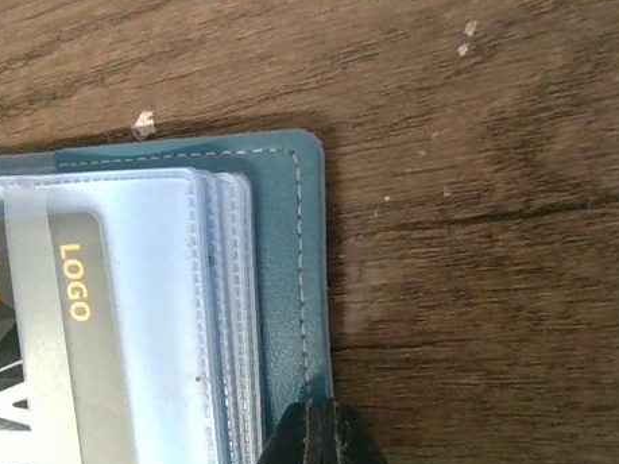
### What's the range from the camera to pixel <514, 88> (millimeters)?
Around 81 millimeters.

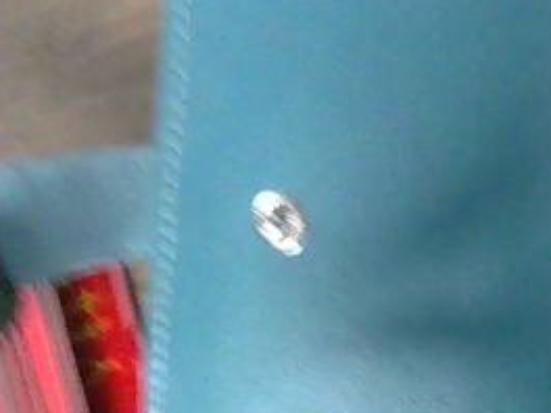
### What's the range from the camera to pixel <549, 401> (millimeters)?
Around 110 millimeters.

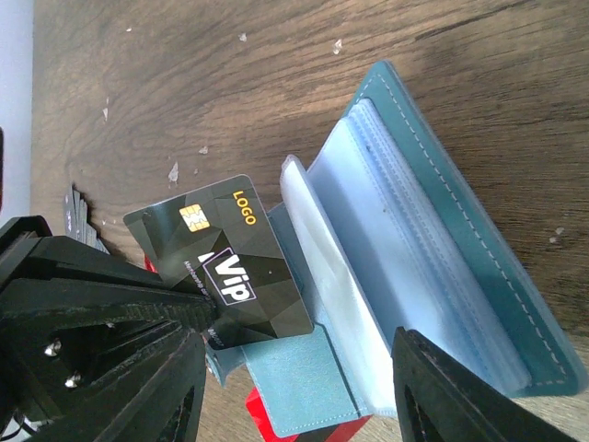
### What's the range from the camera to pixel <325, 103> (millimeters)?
Around 172 millimeters.

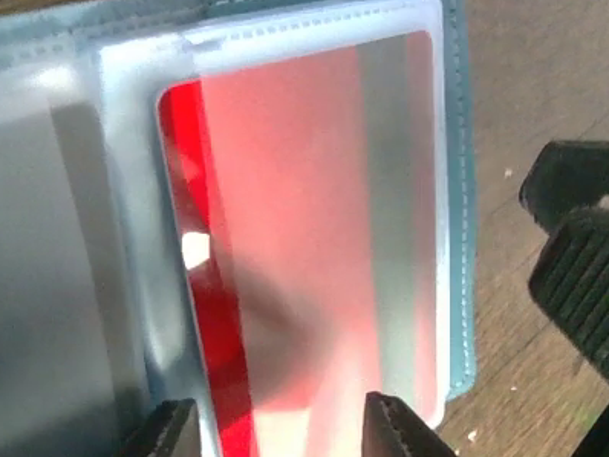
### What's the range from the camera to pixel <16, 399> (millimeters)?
Around 73 millimeters.

